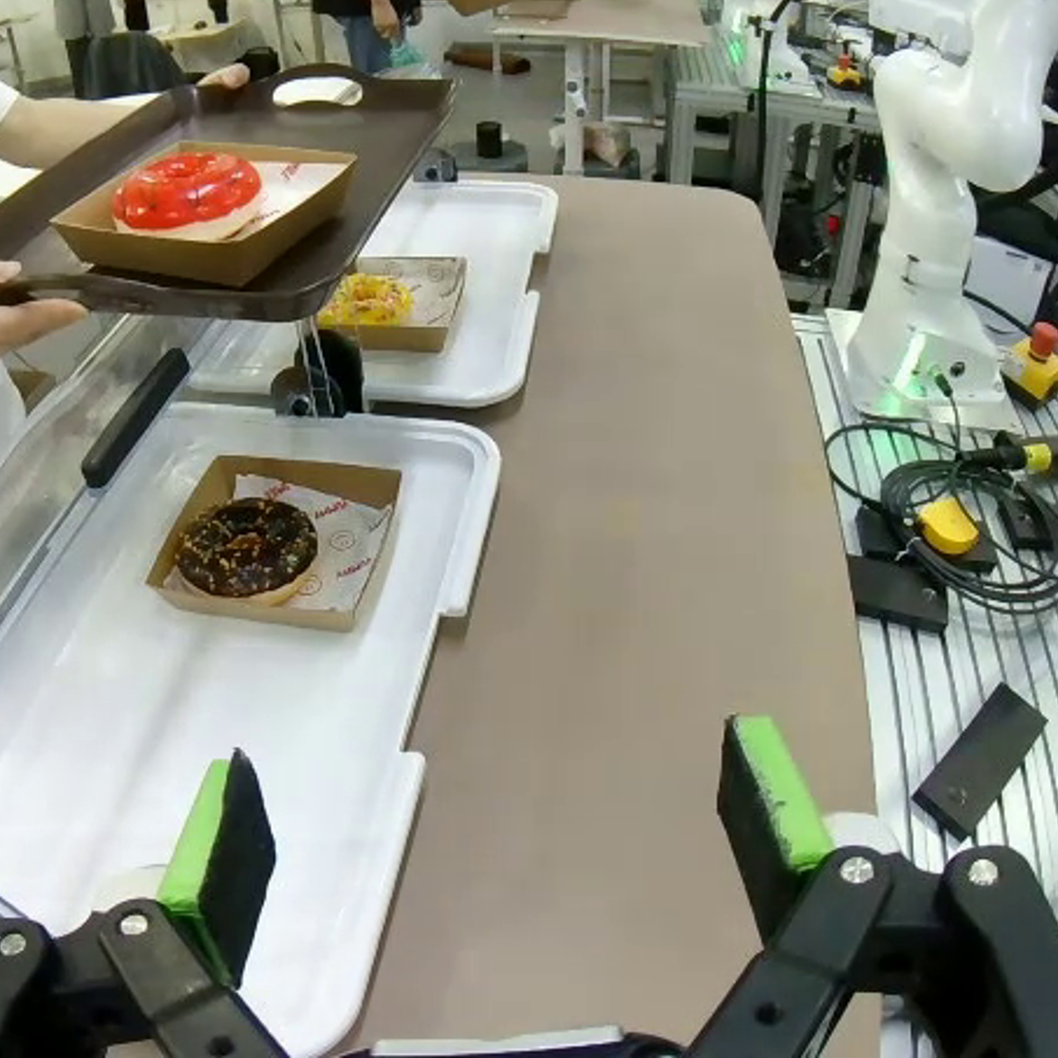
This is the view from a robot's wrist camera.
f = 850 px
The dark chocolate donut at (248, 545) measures 8.8 centimetres across.
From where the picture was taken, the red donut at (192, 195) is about 47.0 centimetres away.
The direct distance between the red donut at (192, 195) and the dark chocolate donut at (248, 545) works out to 22.4 centimetres.
